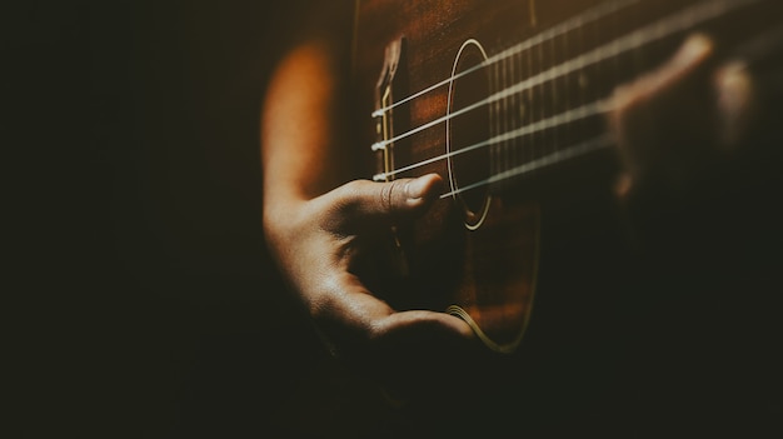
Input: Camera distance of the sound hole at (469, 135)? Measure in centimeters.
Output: 42.4 cm
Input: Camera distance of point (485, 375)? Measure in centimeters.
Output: 42.7 cm
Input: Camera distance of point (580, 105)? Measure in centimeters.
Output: 35.3 cm
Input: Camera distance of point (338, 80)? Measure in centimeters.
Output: 56.8 cm
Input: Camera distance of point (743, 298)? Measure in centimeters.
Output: 33.4 cm
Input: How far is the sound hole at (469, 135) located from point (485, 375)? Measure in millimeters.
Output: 89 mm
